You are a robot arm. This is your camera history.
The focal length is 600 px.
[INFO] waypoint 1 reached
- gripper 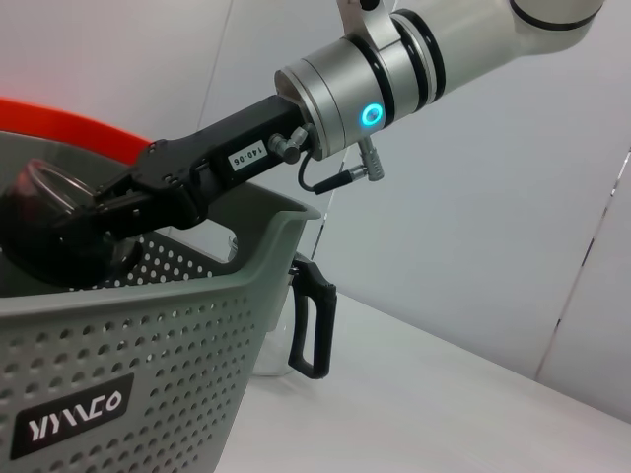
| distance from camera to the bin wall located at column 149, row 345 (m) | 0.276 |
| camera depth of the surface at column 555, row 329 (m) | 0.851 |
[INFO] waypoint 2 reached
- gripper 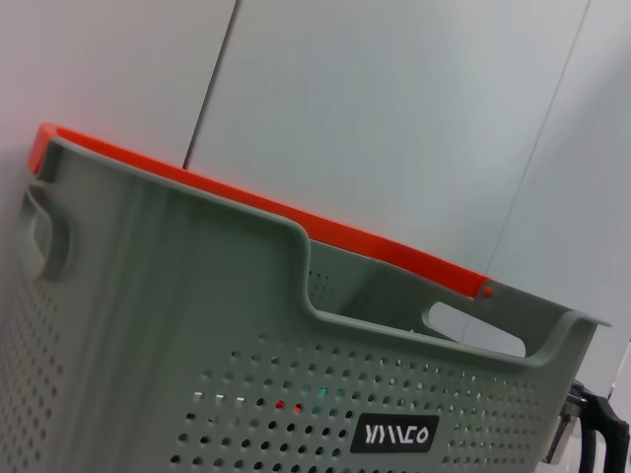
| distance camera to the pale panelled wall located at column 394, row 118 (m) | 0.605 |
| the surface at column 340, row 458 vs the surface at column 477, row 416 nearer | surface at column 340, row 458 |
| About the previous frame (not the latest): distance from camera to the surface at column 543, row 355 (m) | 0.859 |
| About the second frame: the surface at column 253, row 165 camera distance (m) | 0.531 |
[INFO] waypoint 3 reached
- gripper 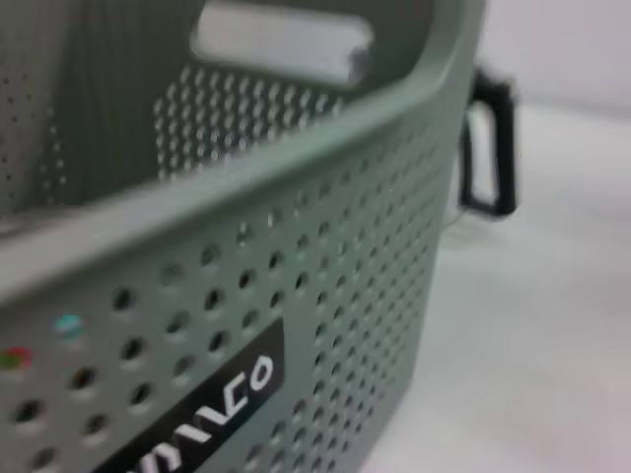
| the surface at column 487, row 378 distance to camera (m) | 0.309 |
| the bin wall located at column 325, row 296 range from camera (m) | 0.166 |
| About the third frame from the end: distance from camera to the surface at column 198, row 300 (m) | 0.297 |
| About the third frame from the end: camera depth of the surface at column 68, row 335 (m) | 0.232 |
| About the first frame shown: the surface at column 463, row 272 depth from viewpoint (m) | 0.904 |
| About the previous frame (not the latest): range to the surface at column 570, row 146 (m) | 0.767 |
